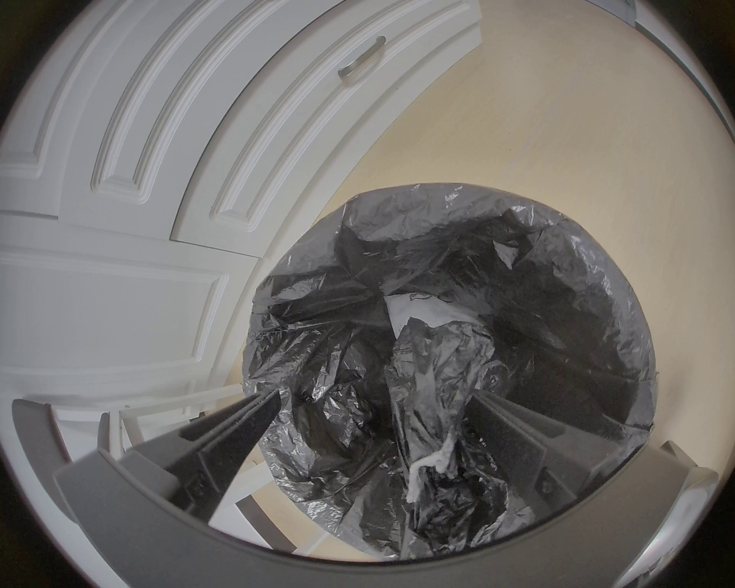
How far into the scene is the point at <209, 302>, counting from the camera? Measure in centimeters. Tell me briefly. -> Around 34.8 cm.
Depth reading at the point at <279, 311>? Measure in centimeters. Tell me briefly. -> Roughly 11.6 cm.
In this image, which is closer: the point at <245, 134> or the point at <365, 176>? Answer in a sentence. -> It looks like the point at <245, 134> is nearer.
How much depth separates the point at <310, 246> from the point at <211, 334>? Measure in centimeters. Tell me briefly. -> 31.0 cm more distance.
